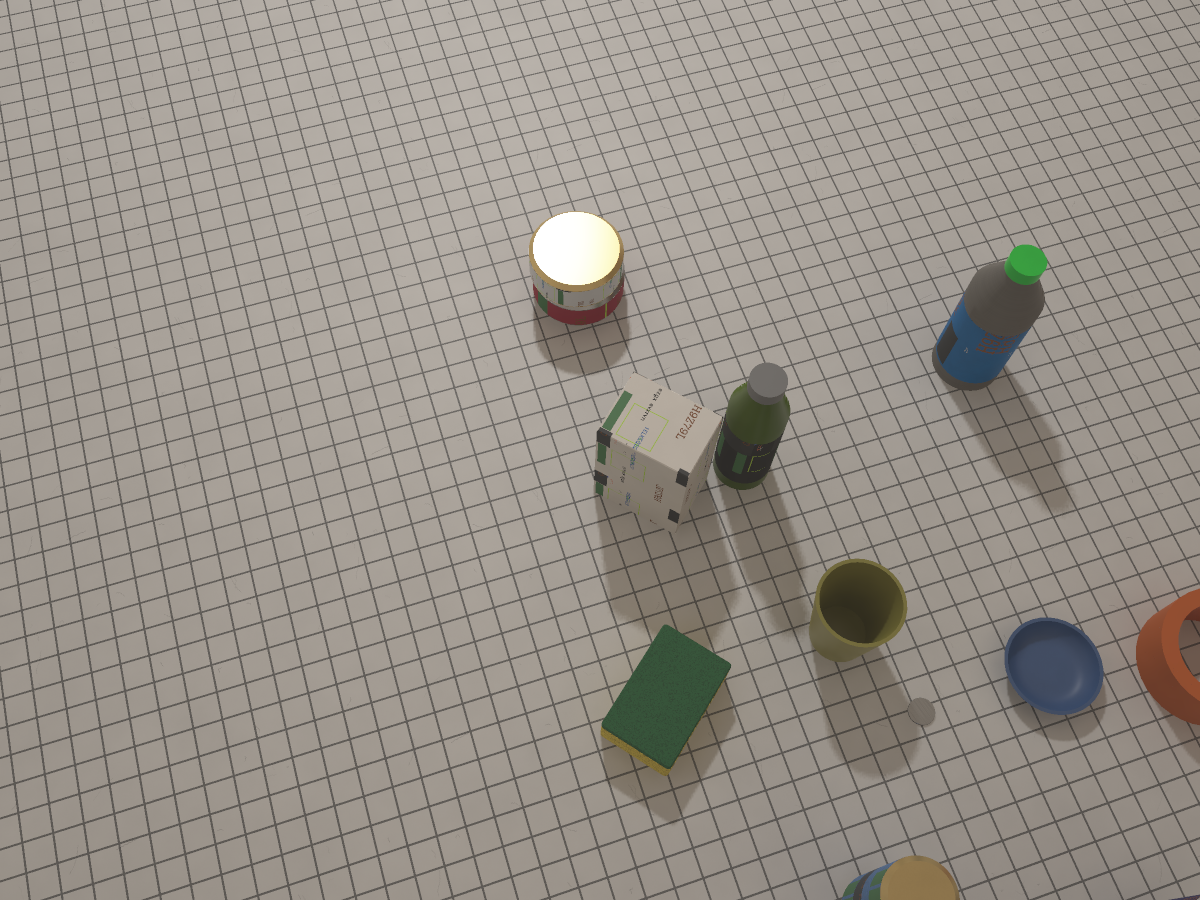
Q1. What depth would a depth sensor at the camera report for the cup at pixel (x=856, y=609)?
A1. 1014 mm.

Q2. Depth to the can at pixel (x=576, y=258), please.
A2. 1078 mm.

Q3. Which is closer to the camera if you compare pixel (x=338, y=245) and the sponge at pixel (x=664, y=699)?
A3. The sponge at pixel (x=664, y=699).

Q4. Looking at this photo, what's the depth of the bottle at pixel (x=991, y=320)?
A4. 1008 mm.

Q5. Guess how far pixel (x=606, y=388) is from the lens.
A5. 1104 mm.

Q6. how far away is the cup at pixel (x=856, y=609) from pixel (x=1008, y=663)
A6. 128 mm.

